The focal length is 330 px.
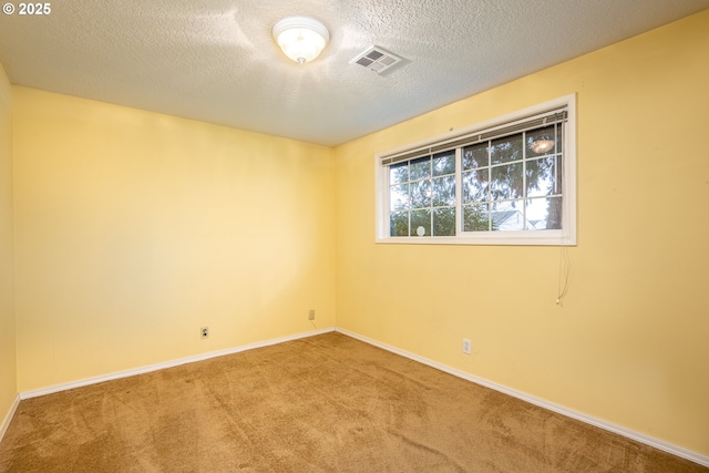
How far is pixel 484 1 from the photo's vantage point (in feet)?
5.61

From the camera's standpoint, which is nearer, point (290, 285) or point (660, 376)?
point (660, 376)

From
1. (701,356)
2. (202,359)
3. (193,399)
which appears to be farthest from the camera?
(202,359)

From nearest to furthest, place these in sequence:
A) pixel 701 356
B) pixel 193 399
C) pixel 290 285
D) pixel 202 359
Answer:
pixel 701 356
pixel 193 399
pixel 202 359
pixel 290 285

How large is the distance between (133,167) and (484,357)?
138 inches

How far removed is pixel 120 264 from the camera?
9.64 feet

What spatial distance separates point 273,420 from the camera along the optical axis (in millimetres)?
2230

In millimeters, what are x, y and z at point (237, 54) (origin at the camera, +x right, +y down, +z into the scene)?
(-767, -1192, 2162)

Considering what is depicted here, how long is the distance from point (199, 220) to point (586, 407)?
358 centimetres

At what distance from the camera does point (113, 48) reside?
6.80ft

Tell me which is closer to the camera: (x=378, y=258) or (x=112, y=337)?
(x=112, y=337)

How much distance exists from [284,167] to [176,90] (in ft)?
4.92

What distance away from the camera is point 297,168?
13.5 feet

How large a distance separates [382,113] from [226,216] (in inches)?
76.9

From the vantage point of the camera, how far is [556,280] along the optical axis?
2328mm

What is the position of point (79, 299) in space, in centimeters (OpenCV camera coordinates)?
(-231, 53, 276)

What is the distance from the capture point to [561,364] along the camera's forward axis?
2.30 meters

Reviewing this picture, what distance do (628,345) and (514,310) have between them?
70 cm

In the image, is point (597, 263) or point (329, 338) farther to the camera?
point (329, 338)

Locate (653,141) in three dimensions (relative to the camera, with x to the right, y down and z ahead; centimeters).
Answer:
(176, -56, 195)

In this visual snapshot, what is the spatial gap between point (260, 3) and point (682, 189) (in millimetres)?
2518

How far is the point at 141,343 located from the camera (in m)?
3.04

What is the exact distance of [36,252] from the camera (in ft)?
8.55
